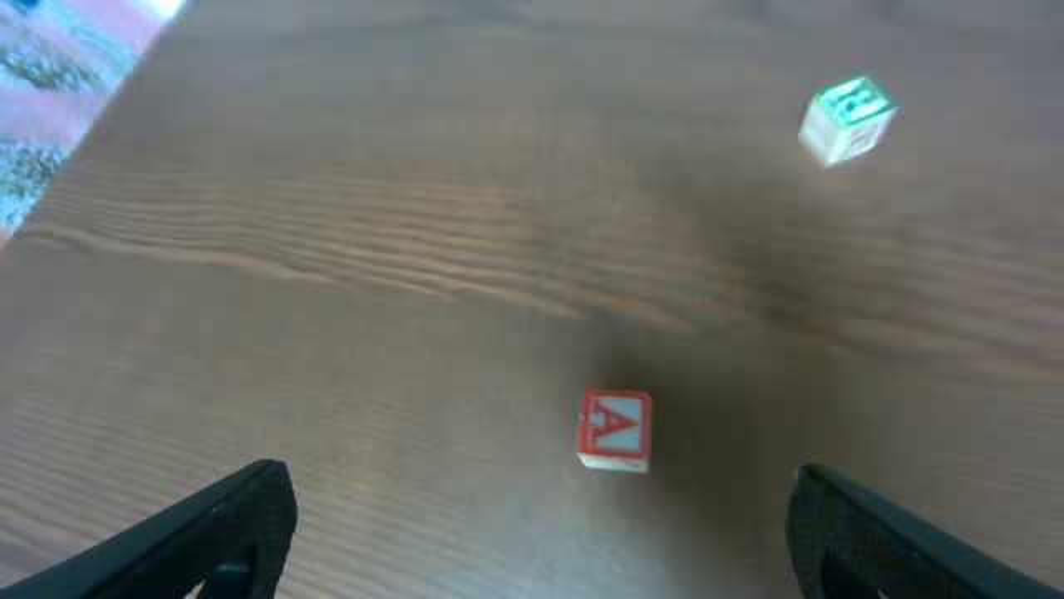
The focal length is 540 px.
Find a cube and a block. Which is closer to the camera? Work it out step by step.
Cube: at (852, 110), depth ≈ 28.7 cm
Block: at (615, 413), depth ≈ 23.8 cm
Compare the depths: 23.8 < 28.7
Closer: block
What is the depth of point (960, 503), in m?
0.225
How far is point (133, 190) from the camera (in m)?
0.408
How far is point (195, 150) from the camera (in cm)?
41.6
